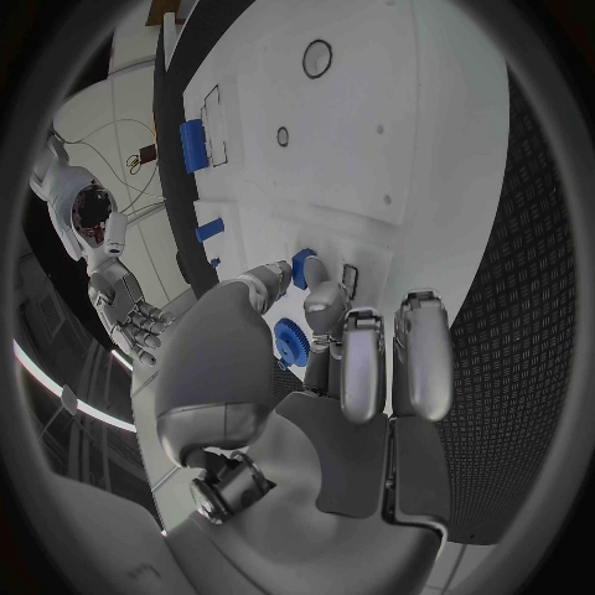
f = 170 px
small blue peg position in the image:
(301, 268)
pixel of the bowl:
No bowl in this image.
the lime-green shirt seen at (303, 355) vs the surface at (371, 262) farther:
Can't see any lime-green shirt.
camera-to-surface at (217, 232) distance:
7.9 inches.
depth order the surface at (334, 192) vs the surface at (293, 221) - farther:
The surface at (293, 221).
